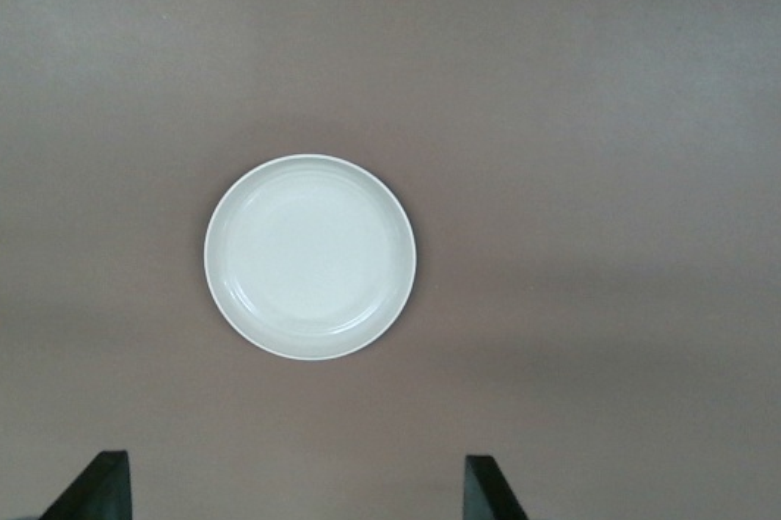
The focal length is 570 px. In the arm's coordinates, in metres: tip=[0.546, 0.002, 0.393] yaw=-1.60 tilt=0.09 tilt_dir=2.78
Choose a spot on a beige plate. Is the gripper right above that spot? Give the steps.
Beige plate: at (310, 257)
Where the gripper would land: (337, 239)
Error right in the image ~ -0.026 m
Error up in the image ~ -0.018 m
Image right, in the arm's axes = (cos(yaw), sin(yaw)) = (cos(-1.60), sin(-1.60)) = (-0.029, -1.000)
Image up, in the arm's axes = (-sin(yaw), cos(yaw)) = (1.000, -0.029)
Move = error right * image right + error up * image up = -0.026 * (-0.029, -1.000) + (-0.018) * (1.000, -0.029) = (-0.017, 0.027) m
Target = tip + move = (0.546, 0.002) + (-0.017, 0.027) = (0.529, 0.029) m
Length of the move = sqrt((-0.017)**2 + 0.027**2) = 0.032 m
Lined up (within 0.02 m)? 0.032 >= 0.02, so no
